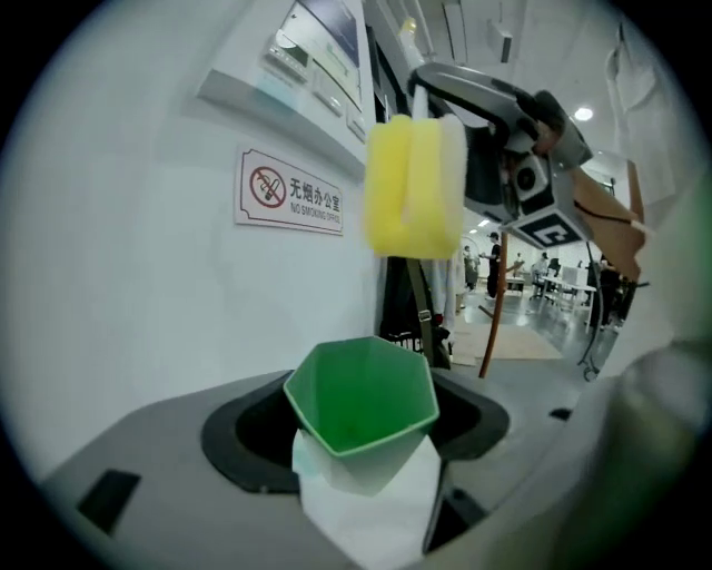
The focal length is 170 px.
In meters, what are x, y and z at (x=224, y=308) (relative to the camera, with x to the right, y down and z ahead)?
(-0.165, 0.028, 0.174)

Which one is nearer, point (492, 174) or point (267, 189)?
point (492, 174)

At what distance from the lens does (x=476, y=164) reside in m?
0.109

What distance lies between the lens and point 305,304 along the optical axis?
0.991ft

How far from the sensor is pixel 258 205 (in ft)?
0.670

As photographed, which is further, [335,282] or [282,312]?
[335,282]

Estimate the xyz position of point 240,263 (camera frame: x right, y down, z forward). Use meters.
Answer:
(-0.153, -0.030, 0.192)

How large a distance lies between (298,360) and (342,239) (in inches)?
11.12

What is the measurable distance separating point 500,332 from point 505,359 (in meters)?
0.682

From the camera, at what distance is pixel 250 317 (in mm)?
208

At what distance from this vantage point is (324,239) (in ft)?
1.115

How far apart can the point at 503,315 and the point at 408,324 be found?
9.980 feet

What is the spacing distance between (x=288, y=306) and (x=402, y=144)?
265 mm

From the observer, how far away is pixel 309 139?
251 millimetres

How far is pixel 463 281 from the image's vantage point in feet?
3.491

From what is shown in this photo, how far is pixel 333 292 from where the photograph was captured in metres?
0.376

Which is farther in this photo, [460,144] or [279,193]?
[279,193]
